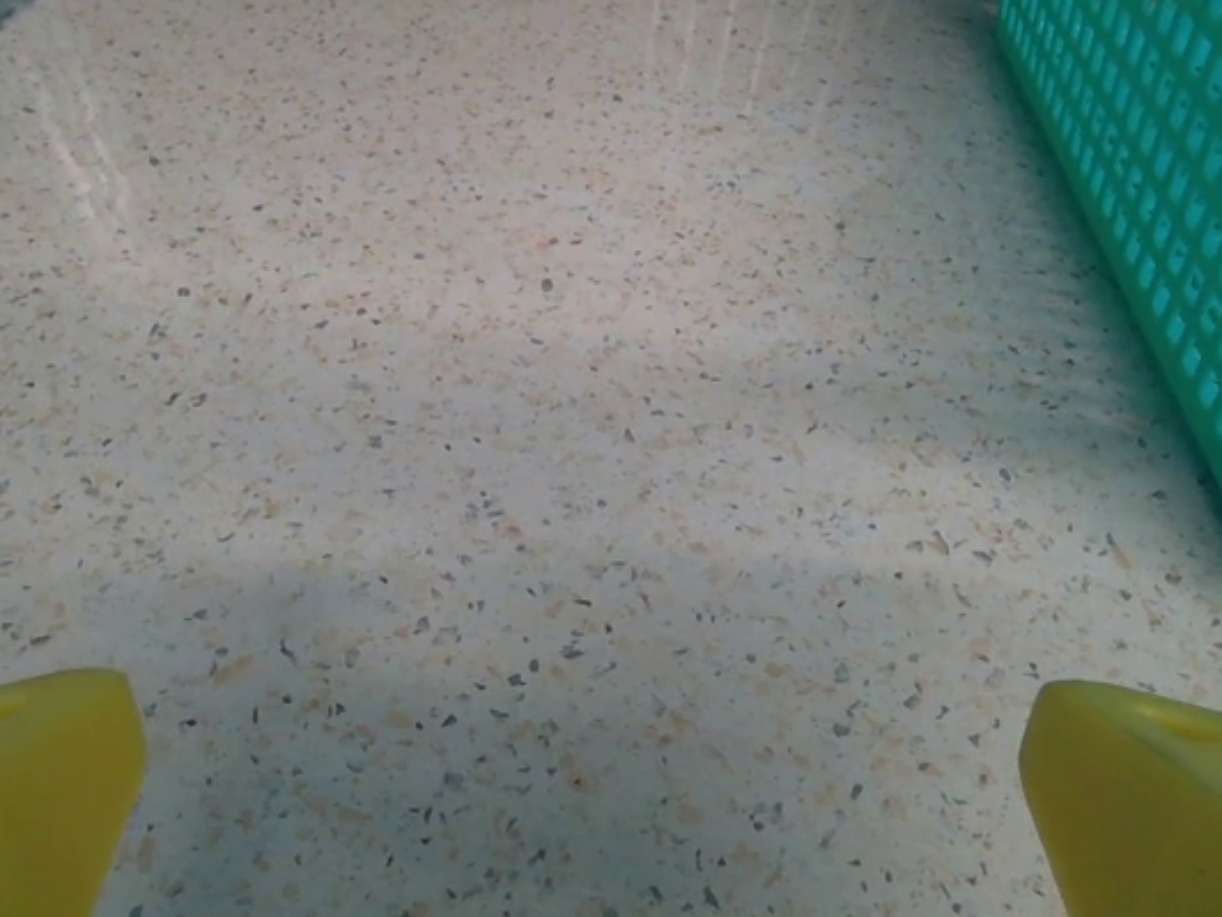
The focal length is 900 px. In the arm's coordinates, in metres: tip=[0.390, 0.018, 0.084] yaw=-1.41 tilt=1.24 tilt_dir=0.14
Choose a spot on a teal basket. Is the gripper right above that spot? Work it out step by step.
Teal basket: at (1151, 1)
Where the gripper would land: (553, 914)
Error right in the image ~ 0.140 m
Error up in the image ~ 0.184 m
Image right, in the arm's axes = (cos(yaw), sin(yaw)) = (cos(-1.41), sin(-1.41)) = (0.160, -0.987)
Image up, in the arm's axes = (-sin(yaw), cos(yaw)) = (0.987, 0.160)
Move = error right * image right + error up * image up = 0.140 * (0.160, -0.987) + 0.184 * (0.987, 0.160) = (0.204, -0.109) m
Target = tip + move = (0.390, 0.018) + (0.204, -0.109) = (0.594, -0.091) m
Distance to move = sqrt(0.204**2 + (-0.109)**2) = 0.231 m
Lined up (within 0.02 m)? 0.231 >= 0.02, so no
